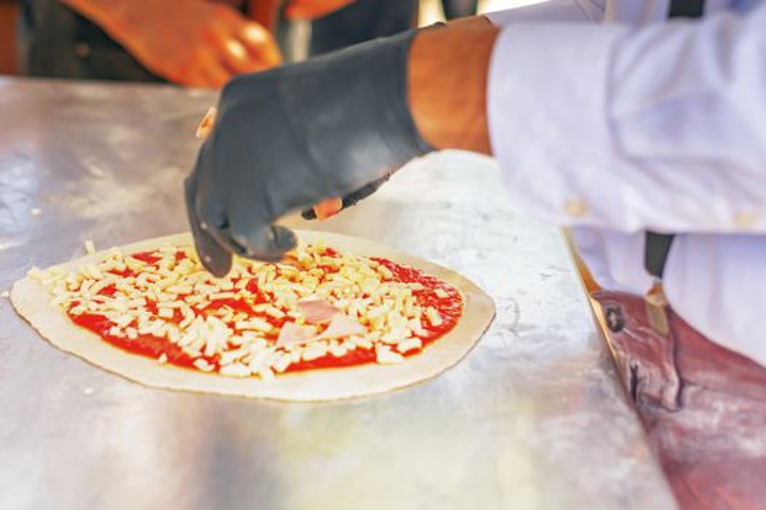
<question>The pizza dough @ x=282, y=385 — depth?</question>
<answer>34.0 inches</answer>
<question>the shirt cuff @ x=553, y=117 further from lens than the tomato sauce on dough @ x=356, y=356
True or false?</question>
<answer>False</answer>
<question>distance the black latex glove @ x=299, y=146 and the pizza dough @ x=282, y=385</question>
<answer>6.4 inches</answer>
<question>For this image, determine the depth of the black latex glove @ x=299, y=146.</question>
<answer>30.8 inches</answer>
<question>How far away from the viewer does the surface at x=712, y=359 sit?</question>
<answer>32.8 inches</answer>
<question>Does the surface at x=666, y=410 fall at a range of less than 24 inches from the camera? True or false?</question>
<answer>False</answer>
